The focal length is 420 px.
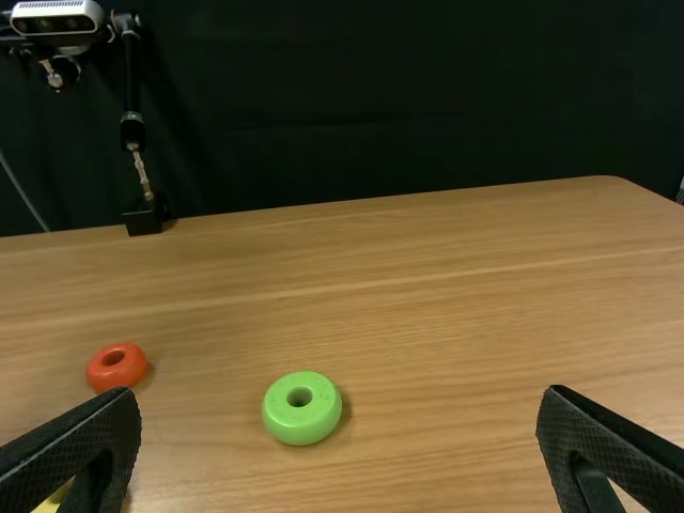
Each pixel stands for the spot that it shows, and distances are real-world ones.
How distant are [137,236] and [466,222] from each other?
443mm

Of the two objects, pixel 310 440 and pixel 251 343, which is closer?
pixel 310 440

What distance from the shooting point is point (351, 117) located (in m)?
0.68

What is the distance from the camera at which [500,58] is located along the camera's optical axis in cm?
64.5

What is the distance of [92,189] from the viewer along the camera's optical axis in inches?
27.24

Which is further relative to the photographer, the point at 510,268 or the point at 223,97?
the point at 223,97

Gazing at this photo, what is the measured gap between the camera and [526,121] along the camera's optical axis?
692 millimetres

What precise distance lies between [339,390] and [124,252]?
37.1 cm

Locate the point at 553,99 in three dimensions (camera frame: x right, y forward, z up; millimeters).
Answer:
(359, 676, 261)

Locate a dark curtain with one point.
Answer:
(406, 107)

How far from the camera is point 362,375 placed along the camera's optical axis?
1.031 feet

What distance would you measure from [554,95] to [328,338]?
589 mm

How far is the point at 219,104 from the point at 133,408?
25.70 inches

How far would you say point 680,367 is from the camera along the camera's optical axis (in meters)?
0.30

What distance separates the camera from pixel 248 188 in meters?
0.73

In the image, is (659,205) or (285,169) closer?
(659,205)

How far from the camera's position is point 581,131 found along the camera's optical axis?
702 mm

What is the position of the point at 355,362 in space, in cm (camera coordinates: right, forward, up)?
(1.6, 32.6, -8.2)
